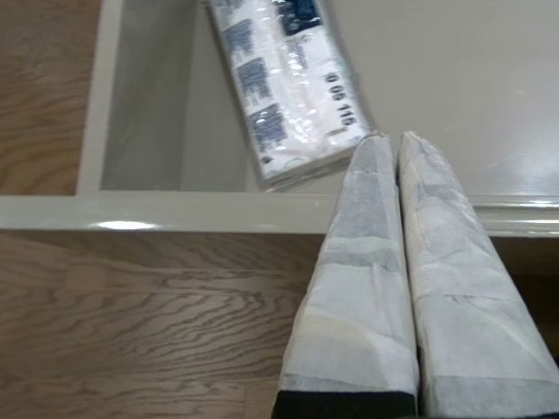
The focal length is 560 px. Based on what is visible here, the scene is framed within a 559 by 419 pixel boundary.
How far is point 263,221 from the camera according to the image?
0.980 ft

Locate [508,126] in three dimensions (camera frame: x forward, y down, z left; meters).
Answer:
(0.493, -0.075, -0.209)

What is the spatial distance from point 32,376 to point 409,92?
752 mm

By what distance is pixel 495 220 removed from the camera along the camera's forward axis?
0.921 ft

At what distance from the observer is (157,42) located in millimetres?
472

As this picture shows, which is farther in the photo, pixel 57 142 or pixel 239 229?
pixel 57 142

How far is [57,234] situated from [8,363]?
0.715 m

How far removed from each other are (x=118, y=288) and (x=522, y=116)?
68.2cm

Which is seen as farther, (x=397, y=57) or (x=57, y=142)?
(x=57, y=142)

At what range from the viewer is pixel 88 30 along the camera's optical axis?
104.6cm

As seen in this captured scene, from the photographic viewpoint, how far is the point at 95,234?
1.092 feet

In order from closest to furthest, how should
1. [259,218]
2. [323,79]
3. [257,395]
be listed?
1. [259,218]
2. [323,79]
3. [257,395]

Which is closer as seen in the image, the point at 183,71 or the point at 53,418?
the point at 183,71

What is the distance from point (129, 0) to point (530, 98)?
35.0 centimetres

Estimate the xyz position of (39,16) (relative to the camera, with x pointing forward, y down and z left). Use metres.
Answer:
(1.081, -0.355, 0.435)

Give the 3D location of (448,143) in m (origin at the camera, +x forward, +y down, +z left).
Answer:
(0.498, -0.060, -0.155)

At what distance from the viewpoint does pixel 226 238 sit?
1.064ft

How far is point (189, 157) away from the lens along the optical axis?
1.753 feet

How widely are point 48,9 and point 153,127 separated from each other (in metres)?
0.754

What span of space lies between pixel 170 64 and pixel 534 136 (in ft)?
1.079

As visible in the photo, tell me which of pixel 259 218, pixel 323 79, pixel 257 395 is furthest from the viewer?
pixel 257 395

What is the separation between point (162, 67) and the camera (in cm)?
48.2

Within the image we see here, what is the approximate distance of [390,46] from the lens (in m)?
0.527
